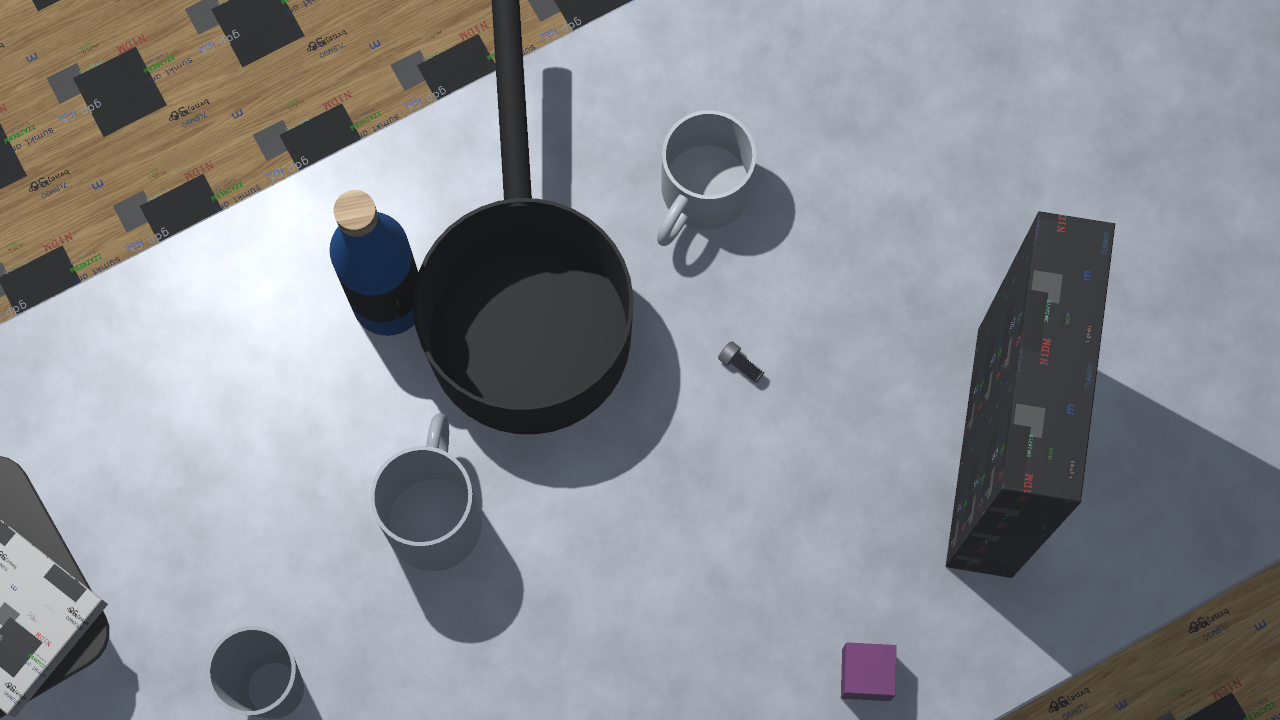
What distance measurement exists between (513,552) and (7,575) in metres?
0.39

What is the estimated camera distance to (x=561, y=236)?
1.89m

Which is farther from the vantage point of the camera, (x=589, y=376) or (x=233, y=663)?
(x=589, y=376)

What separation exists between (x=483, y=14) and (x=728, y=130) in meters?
0.81

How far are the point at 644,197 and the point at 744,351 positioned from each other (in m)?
0.15

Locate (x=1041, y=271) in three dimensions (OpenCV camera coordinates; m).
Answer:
(0.273, -0.060, 1.593)

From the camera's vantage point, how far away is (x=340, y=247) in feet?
5.71

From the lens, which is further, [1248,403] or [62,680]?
[1248,403]

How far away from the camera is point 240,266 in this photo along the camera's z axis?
1.91 m

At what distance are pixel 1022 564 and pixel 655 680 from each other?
297mm

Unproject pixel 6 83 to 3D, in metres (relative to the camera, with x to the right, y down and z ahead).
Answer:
(-0.706, -0.308, 2.612)

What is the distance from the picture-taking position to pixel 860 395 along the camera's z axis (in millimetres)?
1883

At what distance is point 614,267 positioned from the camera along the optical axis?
1.85m

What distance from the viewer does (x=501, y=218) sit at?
1.86 meters

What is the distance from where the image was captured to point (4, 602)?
68.50 inches

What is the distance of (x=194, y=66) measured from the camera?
261.6 centimetres
